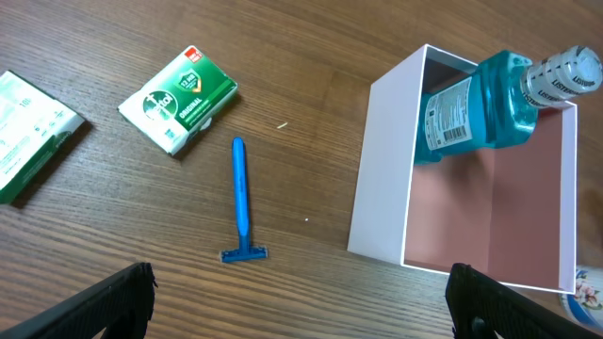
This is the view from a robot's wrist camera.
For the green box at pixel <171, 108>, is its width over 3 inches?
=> no
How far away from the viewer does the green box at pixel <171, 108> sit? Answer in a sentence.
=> The range from the camera to the green box at pixel <171, 108> is 10.1 inches.
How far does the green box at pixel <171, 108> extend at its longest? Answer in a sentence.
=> The estimated length of the green box at pixel <171, 108> is 3.4 inches.
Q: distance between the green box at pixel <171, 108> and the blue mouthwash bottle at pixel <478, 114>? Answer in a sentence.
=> A string stretched from the green box at pixel <171, 108> to the blue mouthwash bottle at pixel <478, 114> would measure 10.2 inches.
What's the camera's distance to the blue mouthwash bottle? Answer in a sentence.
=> The range from the camera to the blue mouthwash bottle is 10.1 inches.
